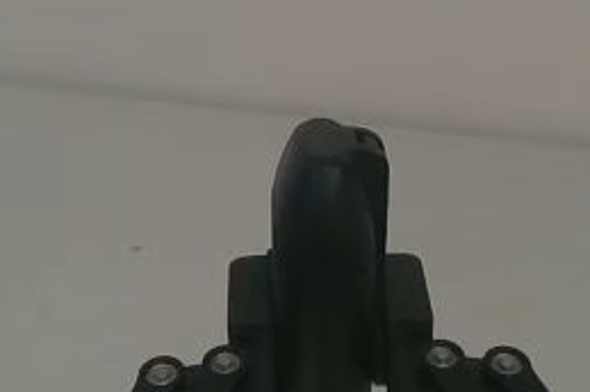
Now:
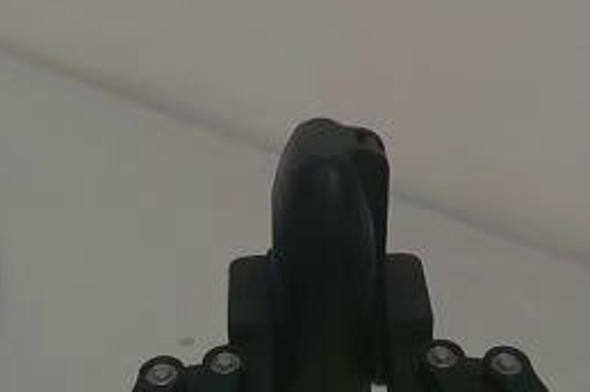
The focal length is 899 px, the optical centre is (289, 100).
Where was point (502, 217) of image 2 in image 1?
[366, 110]
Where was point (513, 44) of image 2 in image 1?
out of view
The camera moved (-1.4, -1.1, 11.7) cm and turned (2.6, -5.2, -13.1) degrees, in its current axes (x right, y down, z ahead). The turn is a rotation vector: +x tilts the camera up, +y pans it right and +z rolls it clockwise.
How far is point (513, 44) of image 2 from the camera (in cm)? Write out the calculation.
Match in image 1: out of view, so can't triangulate
Depth by eye ≈ 43.1 cm
